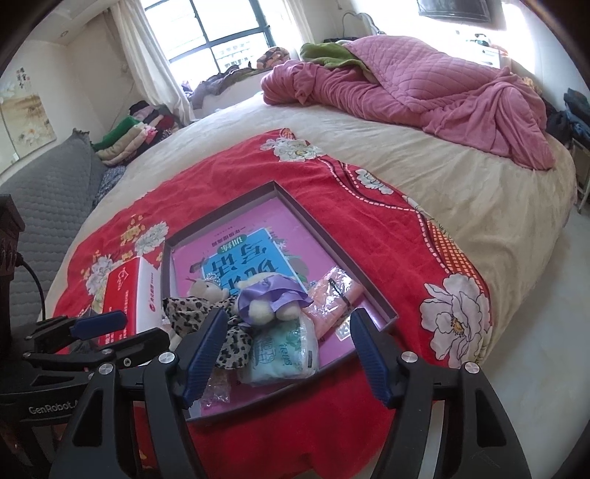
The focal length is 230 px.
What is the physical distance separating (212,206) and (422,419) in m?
0.462

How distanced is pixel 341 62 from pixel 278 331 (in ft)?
3.292

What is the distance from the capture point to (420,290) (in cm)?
20.0

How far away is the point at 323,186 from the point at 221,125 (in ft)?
3.086

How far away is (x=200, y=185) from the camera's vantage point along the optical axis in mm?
533

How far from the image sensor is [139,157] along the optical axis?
137.2 centimetres

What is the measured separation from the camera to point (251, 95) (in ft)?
7.689

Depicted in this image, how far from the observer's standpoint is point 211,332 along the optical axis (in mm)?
96

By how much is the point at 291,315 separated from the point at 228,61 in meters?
3.744

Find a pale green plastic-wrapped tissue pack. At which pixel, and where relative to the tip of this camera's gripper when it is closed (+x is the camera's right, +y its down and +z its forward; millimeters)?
(282, 352), offset (-7, 40, 35)

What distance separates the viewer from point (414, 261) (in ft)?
0.769

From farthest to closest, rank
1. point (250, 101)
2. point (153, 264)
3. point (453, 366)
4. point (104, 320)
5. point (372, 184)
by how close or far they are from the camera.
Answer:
point (250, 101), point (153, 264), point (372, 184), point (453, 366), point (104, 320)

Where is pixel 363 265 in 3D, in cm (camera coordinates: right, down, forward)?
(7.8, 1.4, 23.7)

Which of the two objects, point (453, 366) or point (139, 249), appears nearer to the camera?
point (453, 366)

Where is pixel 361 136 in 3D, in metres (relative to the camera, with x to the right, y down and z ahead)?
(0.178, -0.291, 0.497)

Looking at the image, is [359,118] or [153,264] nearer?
[153,264]

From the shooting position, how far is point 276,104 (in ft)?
3.295

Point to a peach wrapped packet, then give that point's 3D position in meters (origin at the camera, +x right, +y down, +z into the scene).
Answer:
[334, 295], at (0.043, 0.042, 0.220)

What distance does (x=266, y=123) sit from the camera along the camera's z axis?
777 millimetres
